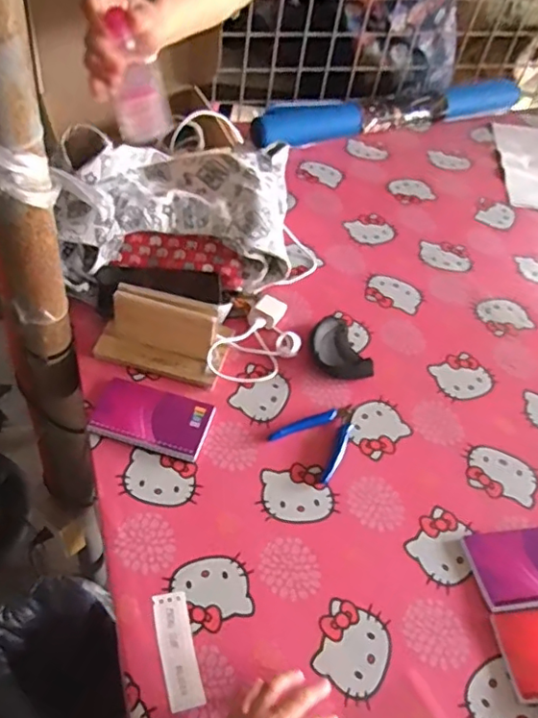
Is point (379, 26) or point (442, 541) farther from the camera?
point (379, 26)

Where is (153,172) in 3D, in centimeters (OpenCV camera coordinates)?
(-16.8, -25.6, 83.9)

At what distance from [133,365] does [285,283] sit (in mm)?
259

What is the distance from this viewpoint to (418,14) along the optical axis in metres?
1.214

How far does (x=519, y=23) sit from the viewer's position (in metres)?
1.272

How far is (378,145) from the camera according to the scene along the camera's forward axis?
1.170 m

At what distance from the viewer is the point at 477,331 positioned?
2.783 feet

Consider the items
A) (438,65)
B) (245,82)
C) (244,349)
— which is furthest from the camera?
(438,65)

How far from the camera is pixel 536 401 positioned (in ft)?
2.527

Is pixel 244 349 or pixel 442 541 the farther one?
pixel 244 349

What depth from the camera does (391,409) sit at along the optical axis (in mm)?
721

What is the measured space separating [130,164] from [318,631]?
662 mm

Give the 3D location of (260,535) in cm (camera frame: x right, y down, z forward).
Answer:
(-0.8, 18.9, 57.2)

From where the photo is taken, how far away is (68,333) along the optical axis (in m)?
0.684

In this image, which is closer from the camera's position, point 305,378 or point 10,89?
point 10,89

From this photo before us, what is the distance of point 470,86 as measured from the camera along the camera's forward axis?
134.1 centimetres

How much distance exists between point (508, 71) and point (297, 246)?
2.392 feet

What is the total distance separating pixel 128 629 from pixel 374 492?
30.8 centimetres

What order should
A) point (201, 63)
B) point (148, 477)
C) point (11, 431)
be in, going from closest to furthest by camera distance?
1. point (148, 477)
2. point (201, 63)
3. point (11, 431)

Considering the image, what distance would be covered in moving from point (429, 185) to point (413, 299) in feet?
1.008

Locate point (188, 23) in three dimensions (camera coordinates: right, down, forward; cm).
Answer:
(-11.1, -42.5, 81.2)

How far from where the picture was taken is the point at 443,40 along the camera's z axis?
4.190ft

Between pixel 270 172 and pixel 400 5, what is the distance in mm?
548
